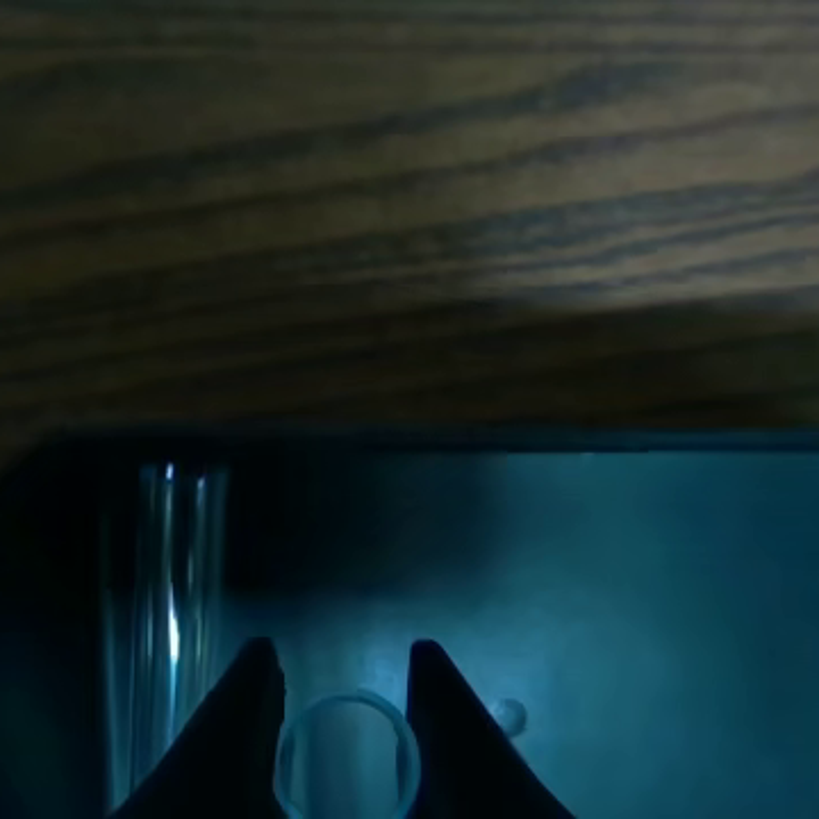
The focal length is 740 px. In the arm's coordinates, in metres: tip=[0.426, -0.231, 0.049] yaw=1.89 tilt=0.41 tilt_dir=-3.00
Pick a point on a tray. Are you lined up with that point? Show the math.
Tray: at (656, 594)
Going straight down, the gripper lands at: (329, 570)
Error right in the picture ≈ 0.070 m
Error up in the picture ≈ -0.004 m
Picture right, in the arm's axes = (cos(yaw), sin(yaw)) = (cos(1.89), sin(1.89)) = (-0.314, 0.949)
Picture up, in the arm's axes = (-sin(yaw), cos(yaw)) = (-0.949, -0.314)
Move = error right × picture right + error up × picture up = 0.070 × (-0.314, 0.949) + (-0.004) × (-0.949, -0.314) = (-0.018, 0.068) m
New position = tip + move = (0.426, -0.231) + (-0.018, 0.068) = (0.408, -0.163) m
Length of the move = √((-0.018)² + 0.068²) = 0.070 m
Lined up (within 0.02 m)? 0.070 ≥ 0.02, so no
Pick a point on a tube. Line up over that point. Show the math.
Tube: at (346, 751)
Going straight down, the gripper lands at: (329, 570)
Error right in the picture ≈ 0.005 m
Error up in the picture ≈ -0.039 m
Picture right, in the arm's axes = (cos(yaw), sin(yaw)) = (cos(1.89), sin(1.89)) = (-0.314, 0.949)
Picture up, in the arm's axes = (-sin(yaw), cos(yaw)) = (-0.949, -0.314)
Move = error right × picture right + error up × picture up = 0.005 × (-0.314, 0.949) + (-0.039) × (-0.949, -0.314) = (0.035, 0.017) m
New position = tip + move = (0.426, -0.231) + (0.035, 0.017) = (0.461, -0.214) m
Length of the move = √(0.035² + 0.017²) = 0.039 m
Lined up already (within 0.02 m)? 0.039 ≥ 0.02, so no
